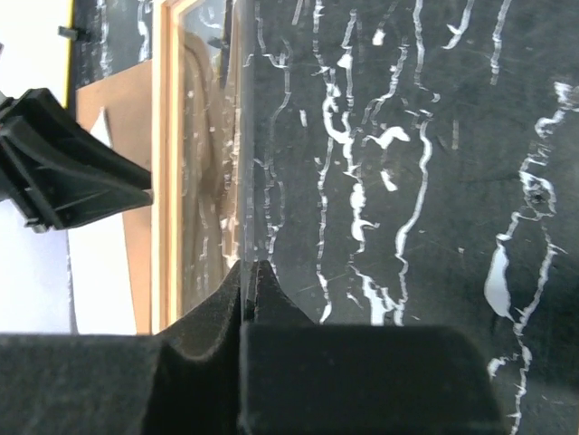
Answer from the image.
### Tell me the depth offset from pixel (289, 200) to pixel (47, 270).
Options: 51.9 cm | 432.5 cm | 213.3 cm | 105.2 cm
51.9 cm

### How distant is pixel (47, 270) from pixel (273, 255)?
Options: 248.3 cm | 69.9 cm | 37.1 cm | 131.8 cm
69.9 cm

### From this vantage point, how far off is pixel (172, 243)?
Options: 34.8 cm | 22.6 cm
34.8 cm

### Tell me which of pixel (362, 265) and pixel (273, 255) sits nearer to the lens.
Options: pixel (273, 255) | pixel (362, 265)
pixel (362, 265)

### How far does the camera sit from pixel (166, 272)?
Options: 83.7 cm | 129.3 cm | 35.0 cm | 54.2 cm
35.0 cm

